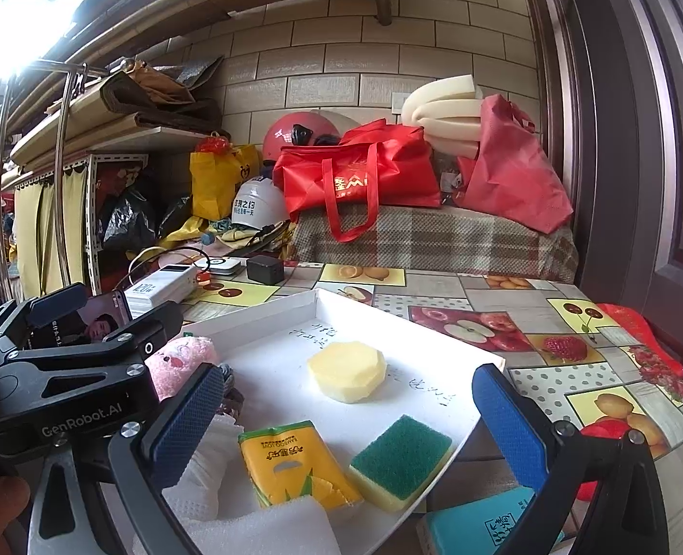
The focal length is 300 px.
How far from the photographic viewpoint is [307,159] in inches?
27.86

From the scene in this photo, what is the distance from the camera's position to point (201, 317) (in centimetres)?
37.5

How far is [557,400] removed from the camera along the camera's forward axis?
22.0 centimetres

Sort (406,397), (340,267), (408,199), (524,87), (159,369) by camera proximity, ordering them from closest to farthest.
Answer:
(159,369)
(406,397)
(340,267)
(408,199)
(524,87)

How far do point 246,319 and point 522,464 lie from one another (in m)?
0.30

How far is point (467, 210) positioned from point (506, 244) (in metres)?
0.14

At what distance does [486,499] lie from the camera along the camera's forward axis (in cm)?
11.6

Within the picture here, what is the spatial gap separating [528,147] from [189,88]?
43.16 inches

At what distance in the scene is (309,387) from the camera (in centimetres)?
25.5

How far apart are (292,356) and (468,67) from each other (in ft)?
3.61

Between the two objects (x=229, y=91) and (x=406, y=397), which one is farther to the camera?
(x=229, y=91)

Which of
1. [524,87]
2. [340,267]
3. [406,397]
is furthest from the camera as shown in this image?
[524,87]

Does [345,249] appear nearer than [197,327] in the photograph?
No

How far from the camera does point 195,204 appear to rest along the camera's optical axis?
0.86 m

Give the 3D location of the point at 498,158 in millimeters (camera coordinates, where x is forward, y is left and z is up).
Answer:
(590, -368, 282)

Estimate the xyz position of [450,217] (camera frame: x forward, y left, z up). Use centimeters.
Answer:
(65.3, -25.2, 14.0)

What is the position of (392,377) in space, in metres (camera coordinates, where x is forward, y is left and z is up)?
(0.275, -0.049, -0.096)

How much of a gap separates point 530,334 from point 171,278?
0.53 meters

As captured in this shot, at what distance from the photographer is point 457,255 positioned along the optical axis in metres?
0.67

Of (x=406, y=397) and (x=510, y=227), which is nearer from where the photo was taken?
(x=406, y=397)

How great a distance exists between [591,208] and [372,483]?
2.619ft

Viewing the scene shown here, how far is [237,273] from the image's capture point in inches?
22.07

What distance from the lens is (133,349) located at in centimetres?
9.7
